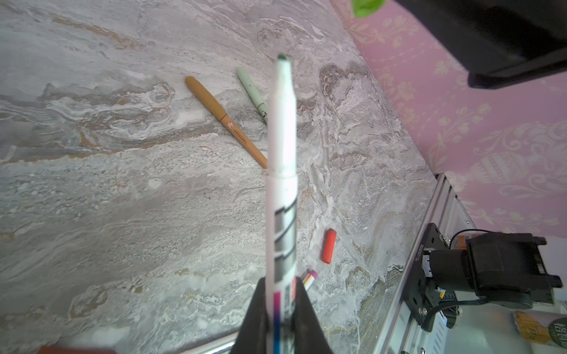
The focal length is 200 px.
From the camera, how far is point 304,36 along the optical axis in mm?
413

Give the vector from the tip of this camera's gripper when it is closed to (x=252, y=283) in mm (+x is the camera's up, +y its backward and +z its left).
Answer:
(-58, -114, 31)

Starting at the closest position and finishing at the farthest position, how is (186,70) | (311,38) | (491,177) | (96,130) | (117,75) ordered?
(96,130)
(117,75)
(186,70)
(311,38)
(491,177)

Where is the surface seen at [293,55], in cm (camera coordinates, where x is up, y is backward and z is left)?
(20.7, -37.2, -2.2)

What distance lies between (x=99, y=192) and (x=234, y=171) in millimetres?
122

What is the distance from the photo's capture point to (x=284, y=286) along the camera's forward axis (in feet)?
0.21

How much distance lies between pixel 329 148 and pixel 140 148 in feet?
0.88

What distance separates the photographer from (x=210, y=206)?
0.21 meters

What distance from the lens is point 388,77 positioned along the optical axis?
22.36 inches

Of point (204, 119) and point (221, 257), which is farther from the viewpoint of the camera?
point (204, 119)

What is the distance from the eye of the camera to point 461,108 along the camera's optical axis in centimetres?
49.6

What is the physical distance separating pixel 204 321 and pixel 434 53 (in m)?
0.67

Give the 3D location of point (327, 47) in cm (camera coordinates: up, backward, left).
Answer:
(26.8, -45.1, -10.6)

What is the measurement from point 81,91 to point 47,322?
17.5cm

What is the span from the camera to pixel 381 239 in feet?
1.12

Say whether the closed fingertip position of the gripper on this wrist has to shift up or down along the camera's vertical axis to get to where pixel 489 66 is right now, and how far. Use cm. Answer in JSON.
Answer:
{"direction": "up", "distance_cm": 9.0}

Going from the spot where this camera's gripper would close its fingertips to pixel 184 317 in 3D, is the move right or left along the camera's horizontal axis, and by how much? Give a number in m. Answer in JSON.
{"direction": "left", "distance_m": 0.084}

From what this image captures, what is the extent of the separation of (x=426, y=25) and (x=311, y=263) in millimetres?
241

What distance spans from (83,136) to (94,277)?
112 mm

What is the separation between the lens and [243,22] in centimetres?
32.9

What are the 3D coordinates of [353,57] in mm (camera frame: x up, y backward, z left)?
(278, -505, -183)

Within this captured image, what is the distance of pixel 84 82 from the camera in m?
0.19

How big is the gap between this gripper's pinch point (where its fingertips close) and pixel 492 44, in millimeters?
123

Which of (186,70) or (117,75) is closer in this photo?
(117,75)

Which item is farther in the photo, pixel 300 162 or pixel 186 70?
pixel 300 162

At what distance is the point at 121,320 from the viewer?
152 mm

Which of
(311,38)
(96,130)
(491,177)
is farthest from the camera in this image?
(491,177)
